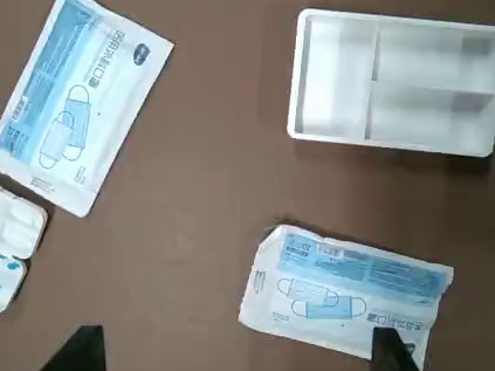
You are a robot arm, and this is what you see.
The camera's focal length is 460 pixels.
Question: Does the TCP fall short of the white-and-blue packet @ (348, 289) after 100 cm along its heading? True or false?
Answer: false

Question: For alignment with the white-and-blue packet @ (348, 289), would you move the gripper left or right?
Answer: right

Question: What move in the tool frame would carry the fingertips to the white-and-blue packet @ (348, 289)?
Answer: 10.4 cm to the right, 12.8 cm down, 39.6 cm forward

